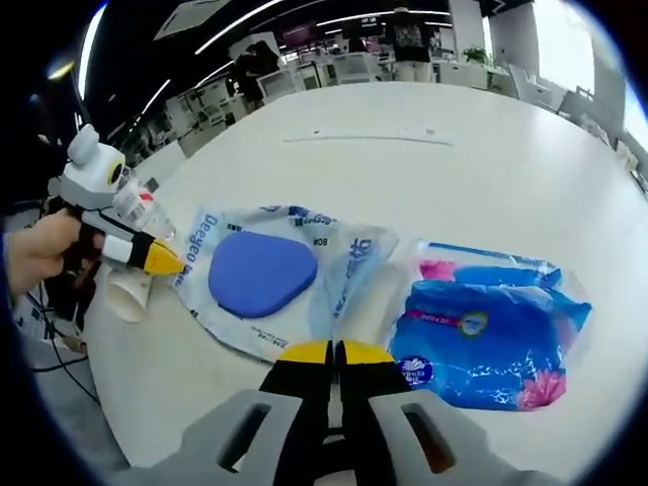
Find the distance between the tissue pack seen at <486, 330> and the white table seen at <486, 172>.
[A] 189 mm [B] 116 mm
A
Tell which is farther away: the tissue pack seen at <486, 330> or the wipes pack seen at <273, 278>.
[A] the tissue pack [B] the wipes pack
B
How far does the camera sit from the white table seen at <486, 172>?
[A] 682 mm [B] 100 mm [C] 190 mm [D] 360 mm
C
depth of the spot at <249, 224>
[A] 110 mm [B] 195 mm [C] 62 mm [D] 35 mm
B
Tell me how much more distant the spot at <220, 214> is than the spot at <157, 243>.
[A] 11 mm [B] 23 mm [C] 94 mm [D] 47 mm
D
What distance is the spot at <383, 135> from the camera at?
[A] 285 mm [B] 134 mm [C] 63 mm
A
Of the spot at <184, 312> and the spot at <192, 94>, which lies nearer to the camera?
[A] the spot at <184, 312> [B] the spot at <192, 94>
A
